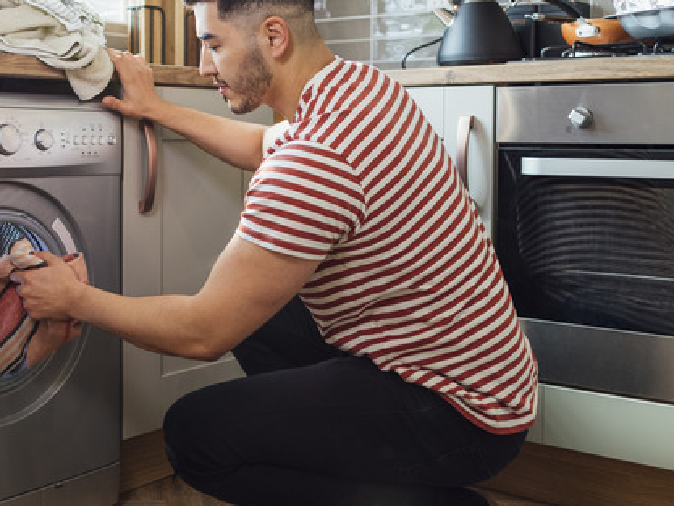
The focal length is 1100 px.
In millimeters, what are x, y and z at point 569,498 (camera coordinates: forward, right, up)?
(2377, 492, -522)

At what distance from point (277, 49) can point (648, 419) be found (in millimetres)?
1063

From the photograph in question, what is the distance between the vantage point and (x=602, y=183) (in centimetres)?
223

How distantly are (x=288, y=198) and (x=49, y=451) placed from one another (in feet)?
2.70

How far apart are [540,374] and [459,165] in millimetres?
472

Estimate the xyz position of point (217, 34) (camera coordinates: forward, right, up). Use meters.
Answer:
(1.75, -0.19, 0.35)

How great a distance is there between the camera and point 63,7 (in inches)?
78.9

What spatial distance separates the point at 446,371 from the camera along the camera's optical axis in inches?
68.7

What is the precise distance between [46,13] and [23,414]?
0.73 meters

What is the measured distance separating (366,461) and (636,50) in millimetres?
1083

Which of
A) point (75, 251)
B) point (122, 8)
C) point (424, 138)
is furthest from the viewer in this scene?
point (122, 8)

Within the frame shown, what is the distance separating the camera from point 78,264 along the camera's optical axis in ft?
5.61

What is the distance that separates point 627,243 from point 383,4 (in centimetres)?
122

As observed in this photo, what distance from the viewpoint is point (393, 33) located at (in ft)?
10.2

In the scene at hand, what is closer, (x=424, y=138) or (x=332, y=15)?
(x=424, y=138)

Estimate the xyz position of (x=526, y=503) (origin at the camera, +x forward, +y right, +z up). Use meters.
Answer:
(2.41, 0.41, -0.54)

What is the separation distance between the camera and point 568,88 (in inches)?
88.3

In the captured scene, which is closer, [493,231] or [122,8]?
[493,231]

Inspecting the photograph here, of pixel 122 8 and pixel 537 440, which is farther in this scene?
pixel 122 8

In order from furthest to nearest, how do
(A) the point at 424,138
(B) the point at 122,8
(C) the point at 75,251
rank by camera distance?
1. (B) the point at 122,8
2. (C) the point at 75,251
3. (A) the point at 424,138

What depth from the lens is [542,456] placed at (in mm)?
2414

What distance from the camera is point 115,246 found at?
214 cm

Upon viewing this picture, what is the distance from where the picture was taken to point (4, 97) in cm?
190
